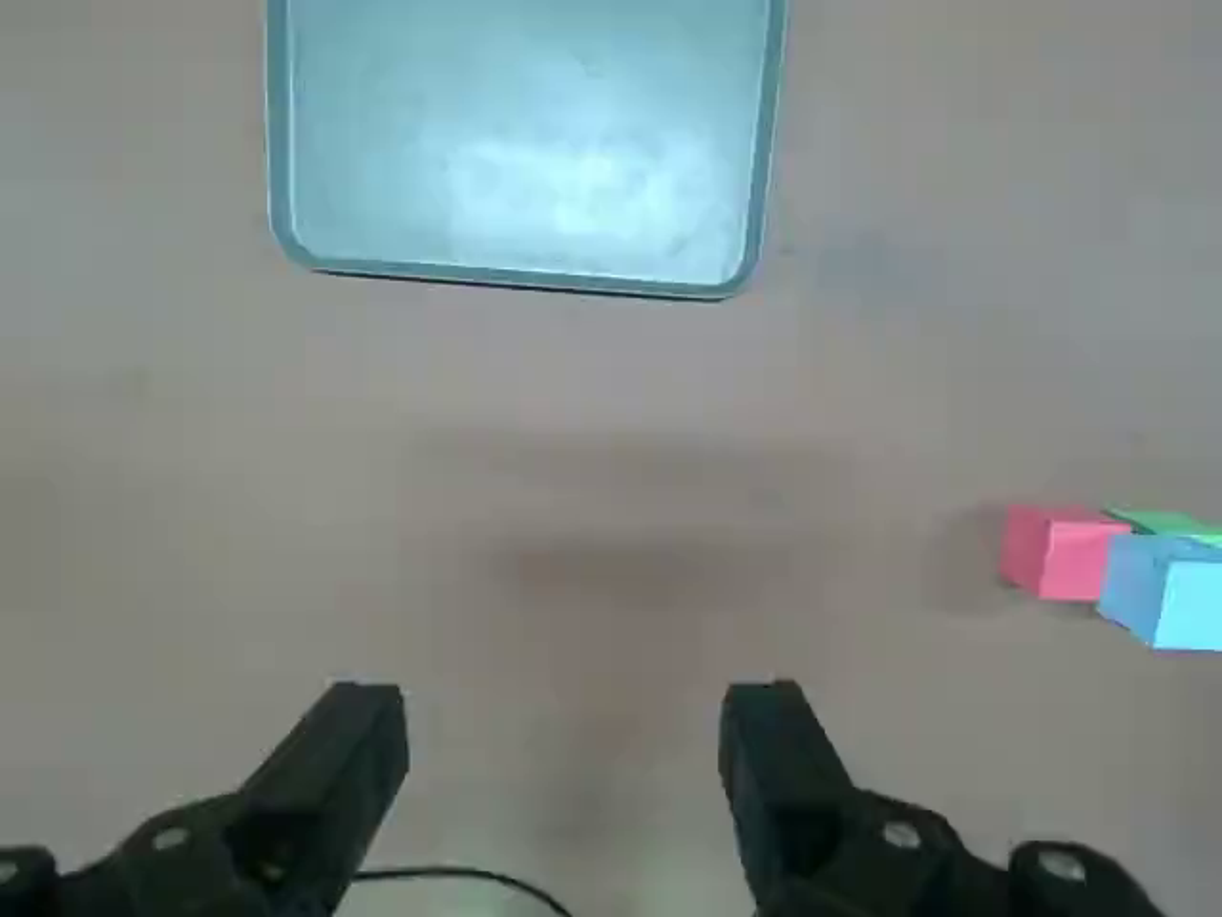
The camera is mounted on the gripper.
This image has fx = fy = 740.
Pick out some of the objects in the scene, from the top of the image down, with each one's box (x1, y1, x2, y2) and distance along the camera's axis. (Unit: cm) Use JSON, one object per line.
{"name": "light blue tray", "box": [267, 0, 787, 298], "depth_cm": 52.0}
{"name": "pink block", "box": [1001, 506, 1130, 602], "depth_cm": 53.3}
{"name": "green block", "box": [1104, 508, 1222, 546], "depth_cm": 56.1}
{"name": "blue block", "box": [1098, 535, 1222, 651], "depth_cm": 47.6}

